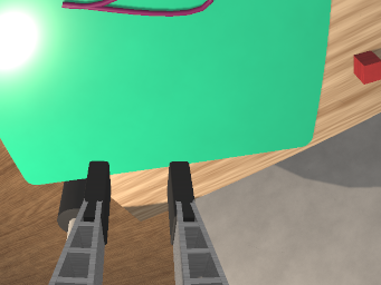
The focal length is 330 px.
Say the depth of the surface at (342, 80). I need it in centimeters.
It's roughly 45.1 cm from the lens.

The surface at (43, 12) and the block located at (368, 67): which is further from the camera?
The block located at (368, 67) is farther.

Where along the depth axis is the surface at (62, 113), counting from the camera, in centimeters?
Maybe 42.9 cm.

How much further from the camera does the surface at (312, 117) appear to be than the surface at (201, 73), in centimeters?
Estimated 7.1 cm.

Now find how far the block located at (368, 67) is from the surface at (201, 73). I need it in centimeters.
I'd say 22.8 cm.

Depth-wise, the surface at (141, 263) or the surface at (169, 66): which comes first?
Going with the surface at (169, 66).

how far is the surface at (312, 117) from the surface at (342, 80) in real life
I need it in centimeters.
Best guess: 7.4 cm.

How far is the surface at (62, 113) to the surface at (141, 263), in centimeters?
Best guess: 183.2 cm.

